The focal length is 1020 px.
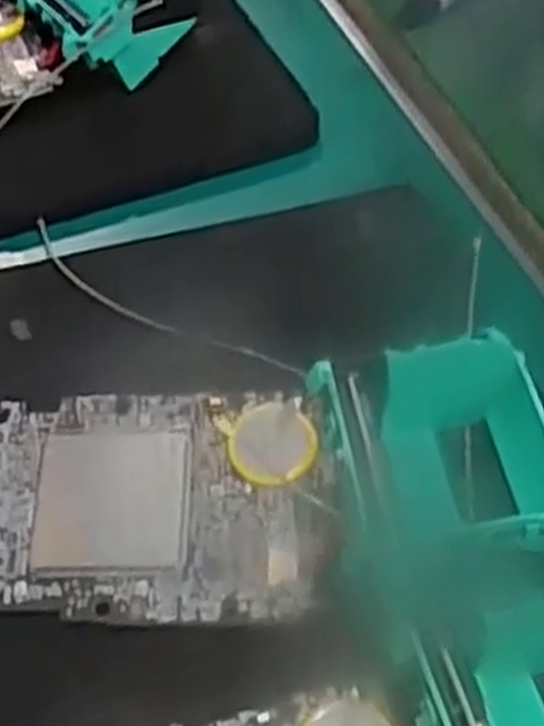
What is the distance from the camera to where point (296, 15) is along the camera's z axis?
46.6cm

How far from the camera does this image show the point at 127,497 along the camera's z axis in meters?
0.27

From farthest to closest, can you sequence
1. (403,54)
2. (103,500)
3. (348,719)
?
1. (403,54)
2. (103,500)
3. (348,719)

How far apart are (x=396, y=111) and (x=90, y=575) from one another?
235mm

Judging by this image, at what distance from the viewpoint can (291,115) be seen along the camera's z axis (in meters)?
0.41

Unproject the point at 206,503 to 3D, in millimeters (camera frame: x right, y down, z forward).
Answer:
(-18, 38, 273)

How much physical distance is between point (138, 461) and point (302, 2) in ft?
0.89

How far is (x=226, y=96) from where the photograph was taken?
404mm

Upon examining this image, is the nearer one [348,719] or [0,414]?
[348,719]

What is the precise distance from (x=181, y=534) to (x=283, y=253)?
146 millimetres

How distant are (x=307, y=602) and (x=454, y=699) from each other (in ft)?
0.14

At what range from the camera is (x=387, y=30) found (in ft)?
1.41

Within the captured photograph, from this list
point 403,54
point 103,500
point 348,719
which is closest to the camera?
point 348,719

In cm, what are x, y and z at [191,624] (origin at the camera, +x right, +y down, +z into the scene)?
(-2.1, 6.7, 25.6)

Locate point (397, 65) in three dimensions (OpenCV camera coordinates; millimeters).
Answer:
(50, -120, 420)

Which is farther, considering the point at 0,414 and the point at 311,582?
the point at 0,414

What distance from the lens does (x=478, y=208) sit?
38.0 centimetres

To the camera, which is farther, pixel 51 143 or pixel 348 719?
pixel 51 143

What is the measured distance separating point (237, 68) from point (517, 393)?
0.19 meters

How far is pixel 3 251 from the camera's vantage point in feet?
1.20

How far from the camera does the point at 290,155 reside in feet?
1.31

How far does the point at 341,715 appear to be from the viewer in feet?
0.81

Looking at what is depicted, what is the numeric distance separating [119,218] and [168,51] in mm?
77
